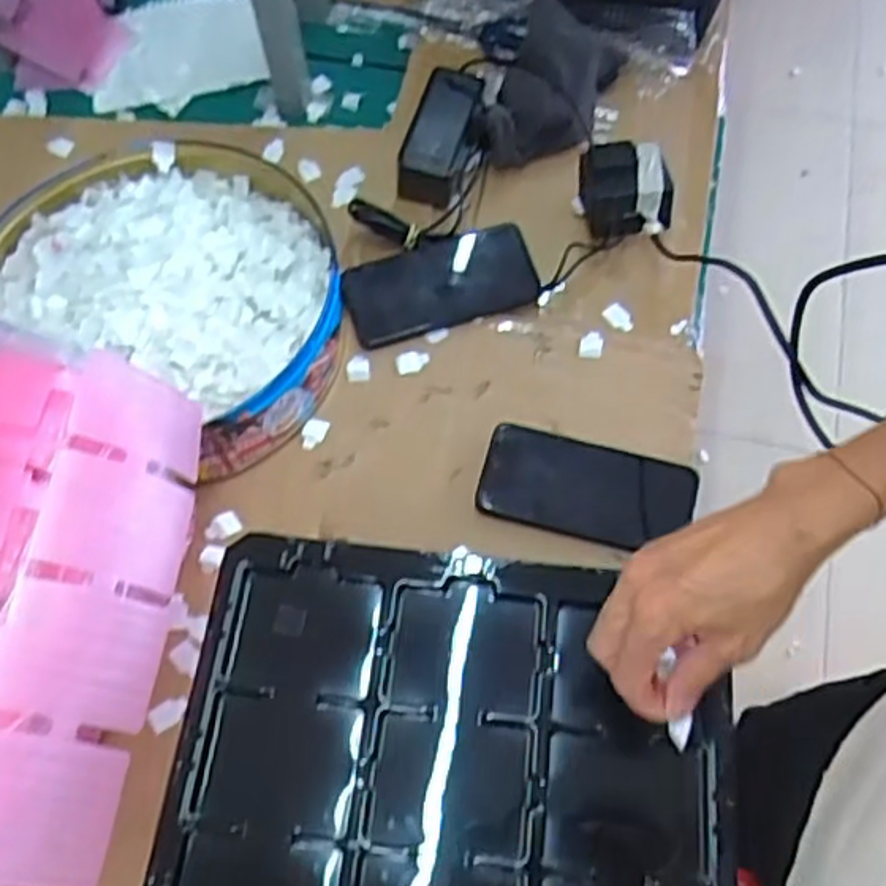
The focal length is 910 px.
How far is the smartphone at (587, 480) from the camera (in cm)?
72.0
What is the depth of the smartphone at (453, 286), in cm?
80.1
